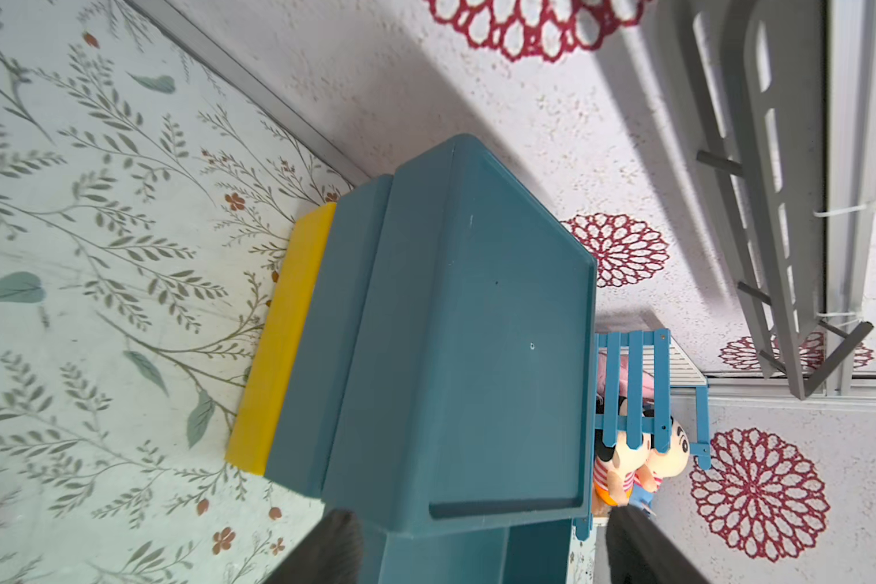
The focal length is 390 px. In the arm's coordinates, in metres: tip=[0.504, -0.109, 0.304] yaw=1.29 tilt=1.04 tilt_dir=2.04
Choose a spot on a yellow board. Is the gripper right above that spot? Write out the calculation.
Yellow board: pixel (269, 379)
Spot straight below the gripper: (494, 526)
Offset right in the image: about 0.040 m, after correcting for the viewing angle (in raw pixels, the point is left of the landing spot)
Offset up in the image: about 0.033 m
Image right, in the arm's axes = (cos(yaw), sin(yaw)) = (cos(1.29), sin(1.29)) = (0.277, 0.961)
Image up, in the arm's axes = (-sin(yaw), cos(yaw)) = (-0.961, 0.277)
Move = offset right * image right + offset up * image up = 0.040 * (0.277, 0.961) + 0.033 * (-0.961, 0.277) = (-0.021, 0.048) m
Goal = tip + move = (0.504, -0.109) + (-0.021, 0.048) = (0.483, -0.061) m
Distance to move = sqrt((-0.021)^2 + 0.048^2) = 0.052 m
Lined up (within 0.02 m)? 0.052 >= 0.02, so no
